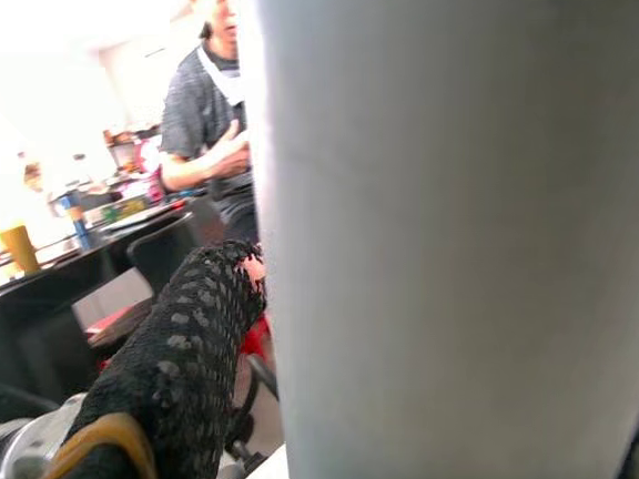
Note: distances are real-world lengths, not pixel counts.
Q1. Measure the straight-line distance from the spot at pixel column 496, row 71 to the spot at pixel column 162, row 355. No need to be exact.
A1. 5 centimetres

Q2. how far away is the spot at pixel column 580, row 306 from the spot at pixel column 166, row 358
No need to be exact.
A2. 5 centimetres

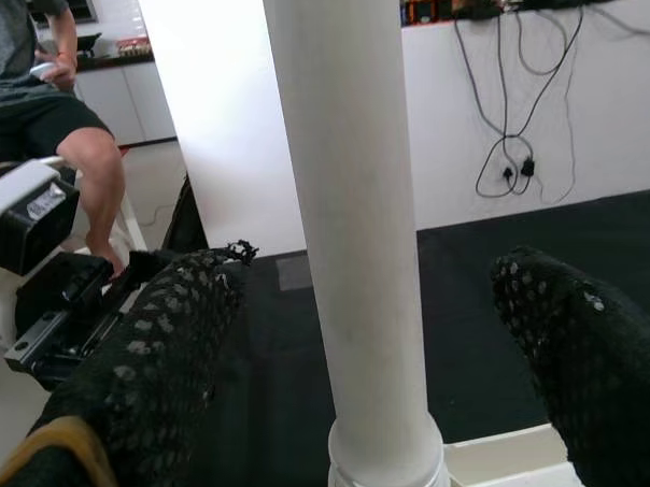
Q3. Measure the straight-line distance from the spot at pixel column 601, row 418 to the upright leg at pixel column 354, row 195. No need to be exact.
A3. 8 centimetres

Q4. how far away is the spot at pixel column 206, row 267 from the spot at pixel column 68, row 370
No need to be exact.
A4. 20 centimetres

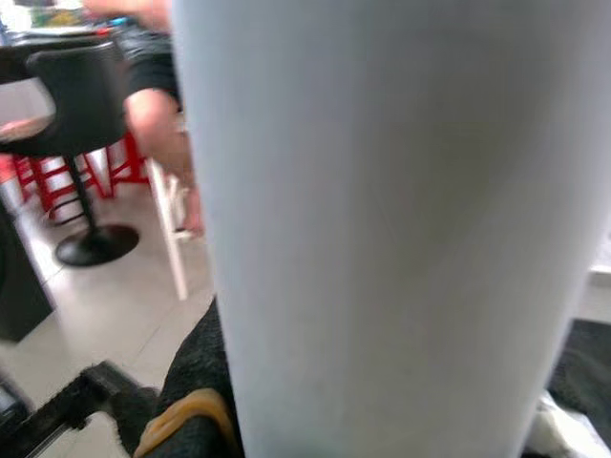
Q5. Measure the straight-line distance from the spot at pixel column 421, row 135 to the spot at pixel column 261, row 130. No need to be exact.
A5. 2 centimetres

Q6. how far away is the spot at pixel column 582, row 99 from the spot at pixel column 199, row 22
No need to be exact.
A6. 5 centimetres

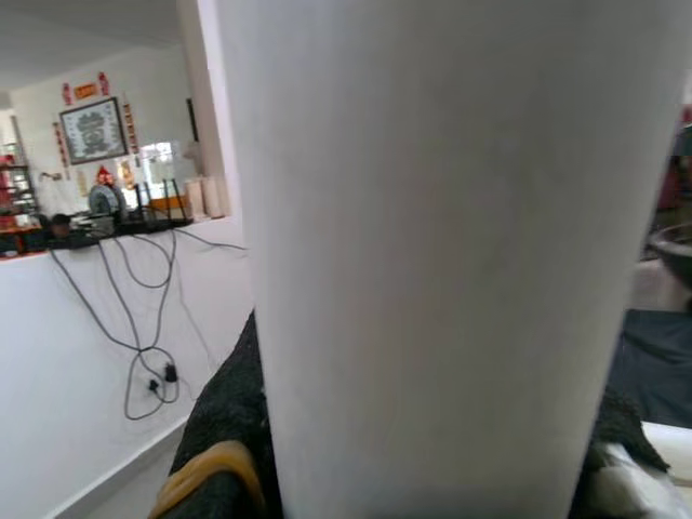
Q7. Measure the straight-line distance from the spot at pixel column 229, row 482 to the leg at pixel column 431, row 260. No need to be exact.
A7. 4 centimetres

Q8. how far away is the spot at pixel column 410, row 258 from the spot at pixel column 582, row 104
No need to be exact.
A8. 2 centimetres

